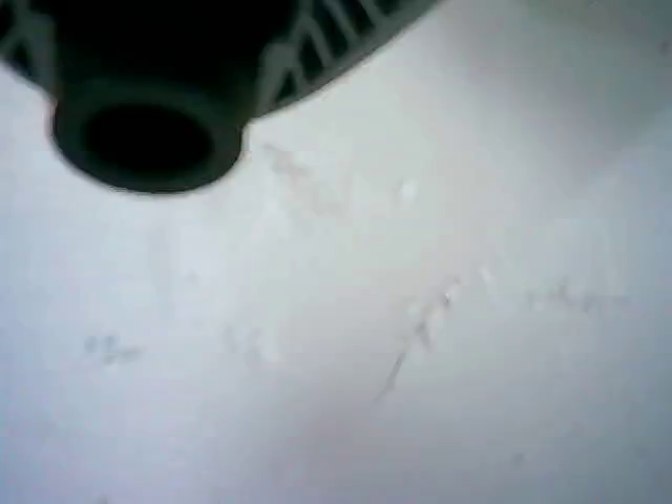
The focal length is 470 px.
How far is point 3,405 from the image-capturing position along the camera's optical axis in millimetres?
214

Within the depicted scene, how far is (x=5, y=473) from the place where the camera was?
0.717 feet

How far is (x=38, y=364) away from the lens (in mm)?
213

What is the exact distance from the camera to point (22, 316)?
8.20 inches

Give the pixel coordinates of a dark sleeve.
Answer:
(147,135)

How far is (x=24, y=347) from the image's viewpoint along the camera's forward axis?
0.691ft

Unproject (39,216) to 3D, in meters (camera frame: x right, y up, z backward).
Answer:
(-0.131, 0.015, -0.202)

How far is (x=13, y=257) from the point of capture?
20.4cm

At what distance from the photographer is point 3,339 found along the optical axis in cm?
20.9

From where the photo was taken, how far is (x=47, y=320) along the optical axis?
21.0 centimetres

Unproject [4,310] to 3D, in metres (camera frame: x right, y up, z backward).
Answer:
(-0.150, -0.025, -0.207)
